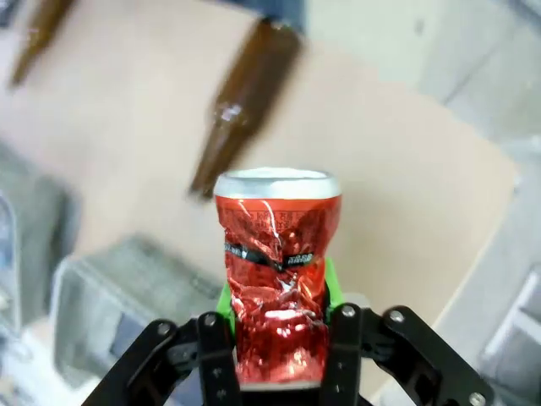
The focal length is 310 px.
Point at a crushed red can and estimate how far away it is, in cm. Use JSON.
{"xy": [279, 213], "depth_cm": 11.3}
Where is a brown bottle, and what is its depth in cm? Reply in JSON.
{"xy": [258, 74], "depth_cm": 25.1}
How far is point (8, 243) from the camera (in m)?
0.263
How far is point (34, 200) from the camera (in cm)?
27.8
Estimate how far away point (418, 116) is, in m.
0.278
